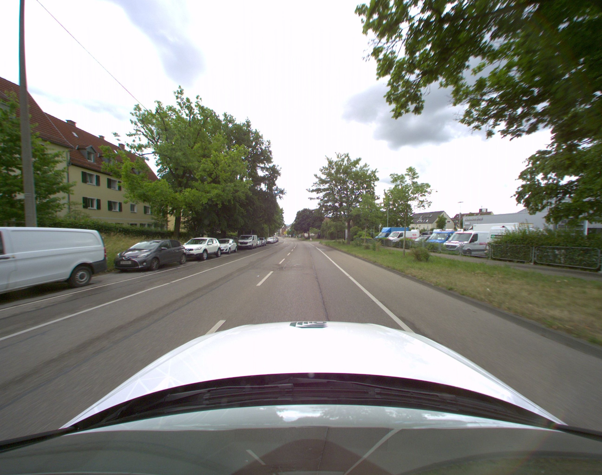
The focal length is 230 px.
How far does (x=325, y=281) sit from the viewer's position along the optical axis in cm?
783

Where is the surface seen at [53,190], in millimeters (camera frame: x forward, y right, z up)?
(10711, -11991, 2137)

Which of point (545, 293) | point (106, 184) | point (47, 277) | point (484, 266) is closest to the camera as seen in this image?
point (545, 293)

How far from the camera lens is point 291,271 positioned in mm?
10302

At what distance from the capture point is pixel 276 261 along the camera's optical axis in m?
14.2

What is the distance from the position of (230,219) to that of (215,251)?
15.2 m

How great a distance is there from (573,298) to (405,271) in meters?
4.59

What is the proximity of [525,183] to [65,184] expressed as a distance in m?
21.8

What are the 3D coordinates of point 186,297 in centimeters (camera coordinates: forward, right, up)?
(597, -314, -160)

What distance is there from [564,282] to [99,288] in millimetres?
13291

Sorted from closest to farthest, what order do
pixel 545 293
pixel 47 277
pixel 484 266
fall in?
pixel 545 293
pixel 47 277
pixel 484 266

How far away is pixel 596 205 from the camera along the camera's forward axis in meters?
9.50

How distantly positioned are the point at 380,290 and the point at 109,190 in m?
37.2

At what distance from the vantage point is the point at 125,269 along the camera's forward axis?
34.0ft

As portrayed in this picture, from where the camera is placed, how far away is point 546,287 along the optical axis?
17.8 feet

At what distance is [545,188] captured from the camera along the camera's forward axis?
9628 millimetres

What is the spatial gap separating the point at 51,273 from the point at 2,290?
1042 millimetres

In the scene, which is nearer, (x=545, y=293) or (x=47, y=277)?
(x=545, y=293)

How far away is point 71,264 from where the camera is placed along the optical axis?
6.98 metres

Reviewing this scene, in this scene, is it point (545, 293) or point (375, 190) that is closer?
point (545, 293)

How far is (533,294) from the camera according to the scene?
4964 mm

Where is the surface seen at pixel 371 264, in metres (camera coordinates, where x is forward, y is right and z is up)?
(12.15, 3.59, -1.54)

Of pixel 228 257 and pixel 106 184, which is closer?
pixel 228 257
